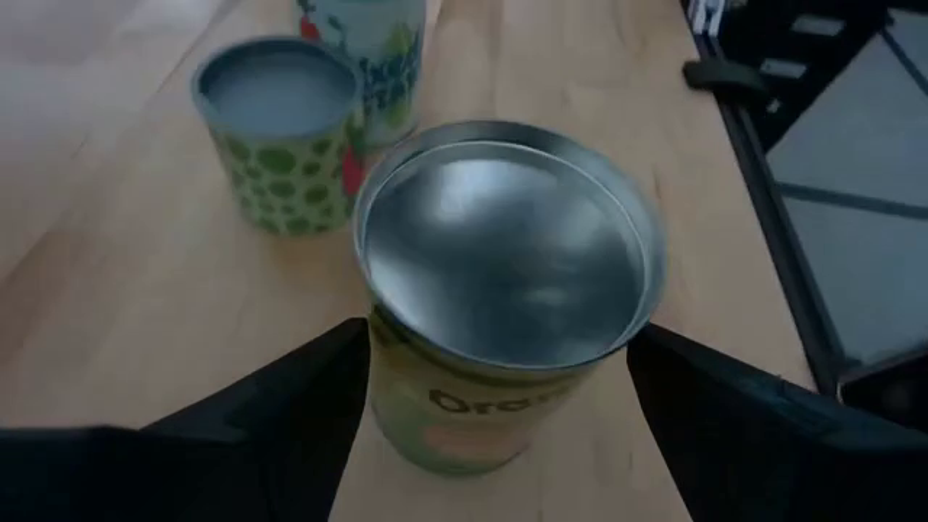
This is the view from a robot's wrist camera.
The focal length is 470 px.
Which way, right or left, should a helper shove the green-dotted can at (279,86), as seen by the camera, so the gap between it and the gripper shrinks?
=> right
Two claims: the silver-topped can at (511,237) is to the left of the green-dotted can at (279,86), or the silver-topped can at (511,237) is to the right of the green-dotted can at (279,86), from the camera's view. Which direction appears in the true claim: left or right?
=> right
